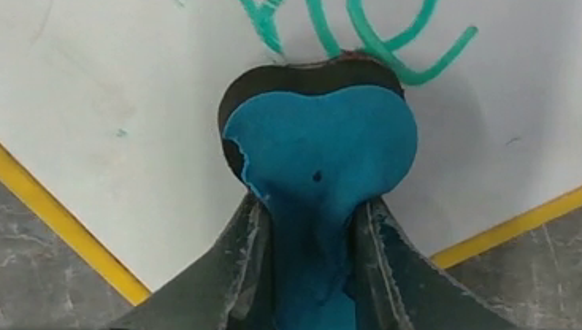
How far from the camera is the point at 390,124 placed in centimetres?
12.9

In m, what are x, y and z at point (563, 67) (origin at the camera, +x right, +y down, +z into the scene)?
(0.061, -0.022, 0.148)

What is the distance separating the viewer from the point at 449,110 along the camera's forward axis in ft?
0.498

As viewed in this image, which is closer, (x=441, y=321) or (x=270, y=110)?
(x=441, y=321)

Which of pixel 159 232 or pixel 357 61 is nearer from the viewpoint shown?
pixel 357 61

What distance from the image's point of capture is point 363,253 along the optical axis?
11.2 cm

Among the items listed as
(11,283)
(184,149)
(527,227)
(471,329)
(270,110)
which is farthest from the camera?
(11,283)

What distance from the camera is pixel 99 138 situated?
14.3 cm

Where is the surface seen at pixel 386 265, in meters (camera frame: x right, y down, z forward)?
(0.014, 0.015, 0.101)

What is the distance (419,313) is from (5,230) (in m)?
0.194

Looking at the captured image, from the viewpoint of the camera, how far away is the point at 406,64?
143 mm

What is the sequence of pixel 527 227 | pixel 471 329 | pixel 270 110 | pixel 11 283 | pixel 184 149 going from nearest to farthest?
pixel 471 329 → pixel 270 110 → pixel 184 149 → pixel 527 227 → pixel 11 283

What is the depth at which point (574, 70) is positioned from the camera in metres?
0.149

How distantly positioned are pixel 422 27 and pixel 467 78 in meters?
0.017

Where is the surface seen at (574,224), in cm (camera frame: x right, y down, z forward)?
(8.1, 1.7, 19.1)

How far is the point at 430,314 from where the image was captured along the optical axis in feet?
0.272

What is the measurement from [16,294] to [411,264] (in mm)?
177

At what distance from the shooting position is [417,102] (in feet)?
0.490

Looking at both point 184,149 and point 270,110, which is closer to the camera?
point 270,110

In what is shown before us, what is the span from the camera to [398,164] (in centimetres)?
13.2

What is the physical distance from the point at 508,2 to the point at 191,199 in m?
0.080

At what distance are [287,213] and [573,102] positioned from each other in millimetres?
74

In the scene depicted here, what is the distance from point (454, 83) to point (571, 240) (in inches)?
2.90
